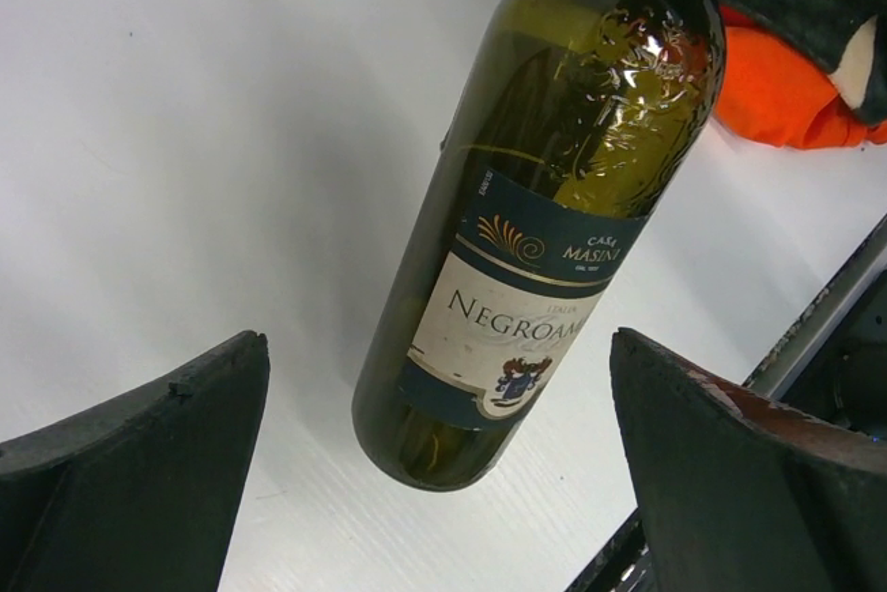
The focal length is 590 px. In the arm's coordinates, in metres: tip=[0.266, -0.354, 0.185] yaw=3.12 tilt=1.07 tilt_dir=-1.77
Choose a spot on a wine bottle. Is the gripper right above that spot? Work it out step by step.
Wine bottle: at (597, 71)
Spot straight below the gripper: (367, 352)
Error right in the image ≈ 0.043 m
Error up in the image ≈ 0.075 m
Image right, in the arm's axes = (cos(yaw), sin(yaw)) = (cos(3.12), sin(3.12)) = (-1.000, 0.022)
Image up, in the arm's axes = (-sin(yaw), cos(yaw)) = (-0.022, -1.000)
Move = error right × image right + error up × image up = 0.043 × (-1.000, 0.022) + 0.075 × (-0.022, -1.000) = (-0.045, -0.074) m
Target = tip + move = (0.266, -0.354) + (-0.045, -0.074) = (0.221, -0.428) m
Distance to move = √((-0.045)² + (-0.074)²) = 0.087 m
Lined up (within 0.02 m)? 0.087 ≥ 0.02, so no
